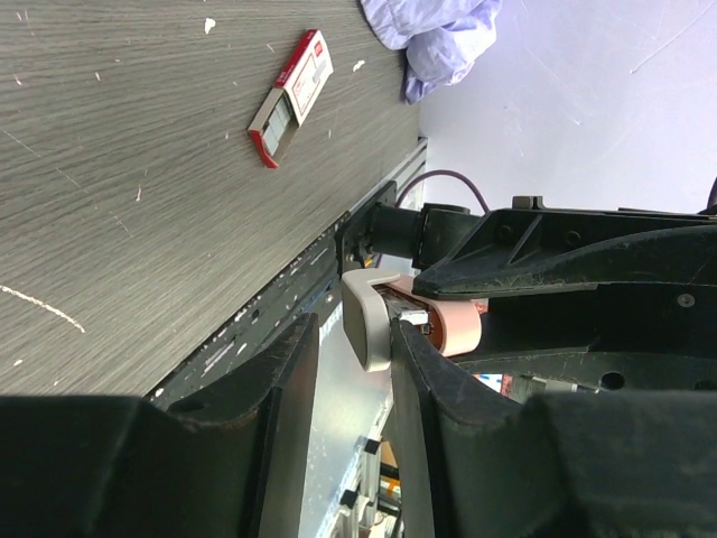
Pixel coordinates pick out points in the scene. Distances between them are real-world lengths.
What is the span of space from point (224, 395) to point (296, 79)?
11.61 inches

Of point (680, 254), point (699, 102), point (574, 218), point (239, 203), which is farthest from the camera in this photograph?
point (699, 102)

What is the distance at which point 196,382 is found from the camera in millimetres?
304

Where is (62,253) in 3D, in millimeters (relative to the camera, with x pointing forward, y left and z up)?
(193, 131, 7)

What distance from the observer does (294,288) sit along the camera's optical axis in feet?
1.377

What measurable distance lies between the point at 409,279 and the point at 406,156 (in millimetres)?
564

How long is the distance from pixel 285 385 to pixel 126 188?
18.0 centimetres

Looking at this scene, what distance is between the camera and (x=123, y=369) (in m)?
0.240

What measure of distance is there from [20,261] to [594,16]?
29.44 inches

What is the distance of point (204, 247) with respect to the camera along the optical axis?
0.283 metres

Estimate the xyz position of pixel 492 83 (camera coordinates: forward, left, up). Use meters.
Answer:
(0.718, -0.219, 0.308)

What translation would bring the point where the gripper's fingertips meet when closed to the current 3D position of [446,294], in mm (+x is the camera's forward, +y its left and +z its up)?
(5, -33, 9)

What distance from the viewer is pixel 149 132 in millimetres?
224

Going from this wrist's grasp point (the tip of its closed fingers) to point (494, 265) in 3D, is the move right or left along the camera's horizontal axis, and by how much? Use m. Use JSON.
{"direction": "right", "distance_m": 0.056}

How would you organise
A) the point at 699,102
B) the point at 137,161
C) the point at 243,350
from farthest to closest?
1. the point at 699,102
2. the point at 243,350
3. the point at 137,161

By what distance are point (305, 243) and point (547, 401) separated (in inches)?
15.54

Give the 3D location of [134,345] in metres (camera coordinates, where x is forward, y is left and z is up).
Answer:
(0.245, 0.126, -0.042)

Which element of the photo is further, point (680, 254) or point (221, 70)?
point (221, 70)

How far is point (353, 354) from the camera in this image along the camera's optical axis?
63.9 cm

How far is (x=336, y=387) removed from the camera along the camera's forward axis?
23.43 inches

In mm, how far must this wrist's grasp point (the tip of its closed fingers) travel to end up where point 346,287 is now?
26

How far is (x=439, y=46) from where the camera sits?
20.91 inches

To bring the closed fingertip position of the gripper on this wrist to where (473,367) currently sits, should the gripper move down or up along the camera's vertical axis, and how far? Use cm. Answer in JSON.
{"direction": "down", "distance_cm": 1.9}

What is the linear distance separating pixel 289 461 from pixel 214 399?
0.86 inches

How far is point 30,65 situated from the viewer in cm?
16.6

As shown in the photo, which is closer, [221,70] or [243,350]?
[221,70]

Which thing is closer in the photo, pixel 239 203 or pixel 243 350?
pixel 239 203
